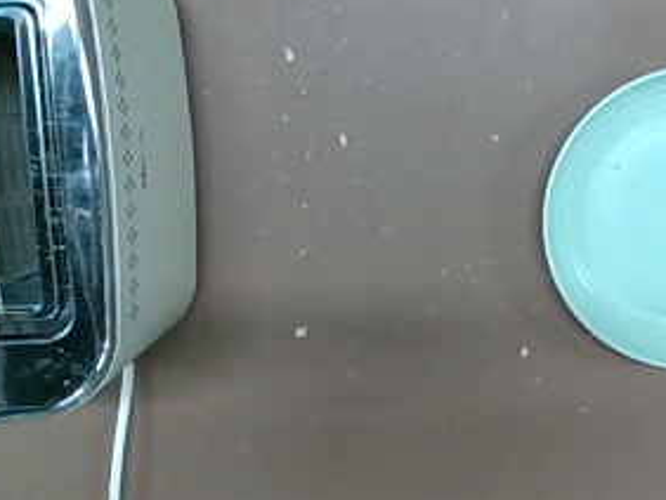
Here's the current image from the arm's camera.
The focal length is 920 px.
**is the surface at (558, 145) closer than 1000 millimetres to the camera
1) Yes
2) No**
1

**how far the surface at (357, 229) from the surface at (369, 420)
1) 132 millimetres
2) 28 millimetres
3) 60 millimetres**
1

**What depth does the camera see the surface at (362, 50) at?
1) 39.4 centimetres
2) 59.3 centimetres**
2

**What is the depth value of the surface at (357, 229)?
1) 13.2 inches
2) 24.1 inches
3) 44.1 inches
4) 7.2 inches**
2

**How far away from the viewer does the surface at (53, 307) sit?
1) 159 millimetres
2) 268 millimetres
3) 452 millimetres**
3

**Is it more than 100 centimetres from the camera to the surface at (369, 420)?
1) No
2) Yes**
1

